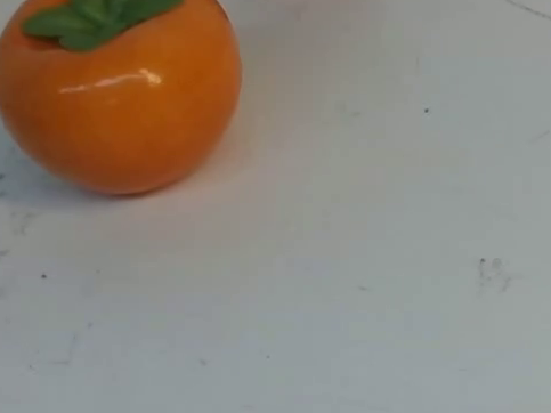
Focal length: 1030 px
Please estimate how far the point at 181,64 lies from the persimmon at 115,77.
2.1 cm
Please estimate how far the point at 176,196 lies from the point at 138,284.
4.4 cm
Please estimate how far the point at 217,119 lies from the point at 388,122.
6.5 cm
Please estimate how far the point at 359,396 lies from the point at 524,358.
4.8 cm
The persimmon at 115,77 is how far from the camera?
34.2 cm
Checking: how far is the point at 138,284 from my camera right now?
34.3 cm
